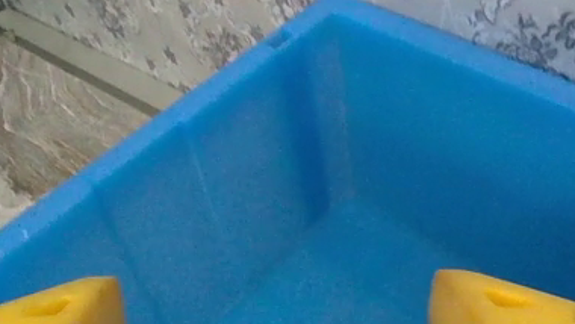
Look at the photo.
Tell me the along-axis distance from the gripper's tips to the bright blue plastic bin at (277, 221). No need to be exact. Looks like 14 cm.
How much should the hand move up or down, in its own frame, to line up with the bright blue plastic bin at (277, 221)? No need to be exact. Move the gripper 10 cm down.
